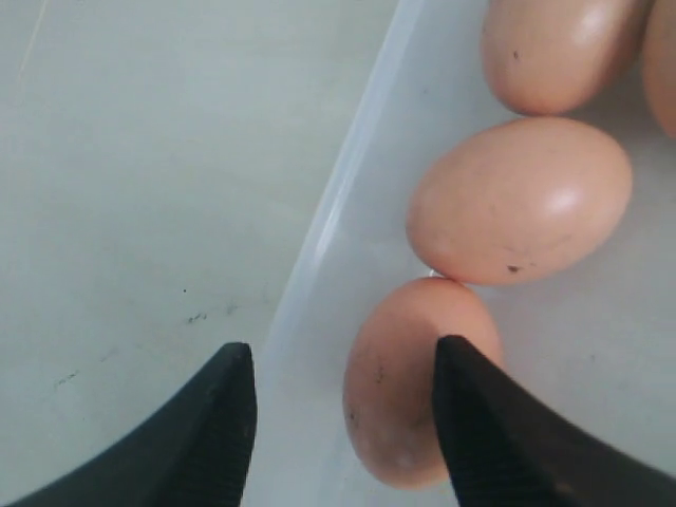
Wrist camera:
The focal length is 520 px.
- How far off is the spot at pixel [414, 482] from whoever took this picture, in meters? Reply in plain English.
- The camera is separated from the spot at pixel [414, 482] by 0.127 m.
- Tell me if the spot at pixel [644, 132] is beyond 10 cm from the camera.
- Yes.
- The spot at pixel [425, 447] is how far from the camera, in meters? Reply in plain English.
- The spot at pixel [425, 447] is at a depth of 0.123 m.
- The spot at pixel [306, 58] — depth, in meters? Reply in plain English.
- In camera coordinates, the spot at pixel [306, 58] has a depth of 0.247 m.
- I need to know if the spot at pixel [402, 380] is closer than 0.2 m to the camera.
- Yes.
